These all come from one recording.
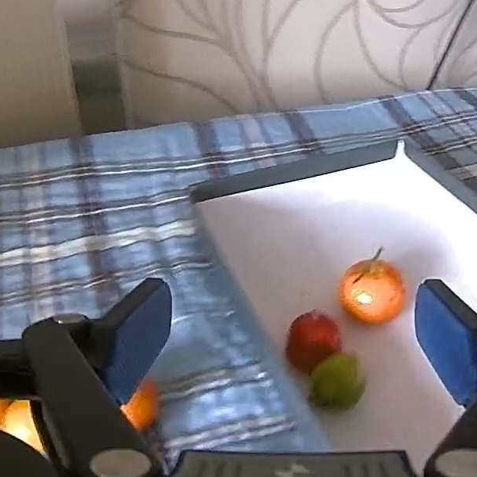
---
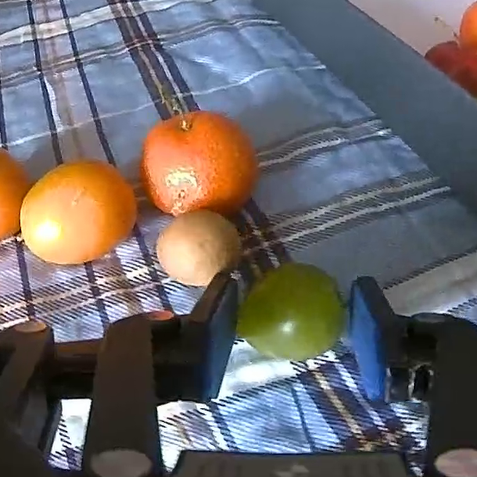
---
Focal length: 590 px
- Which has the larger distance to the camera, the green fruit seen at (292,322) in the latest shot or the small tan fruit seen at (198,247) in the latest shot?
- The small tan fruit.
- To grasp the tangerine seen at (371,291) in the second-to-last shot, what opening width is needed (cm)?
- 3.7 cm.
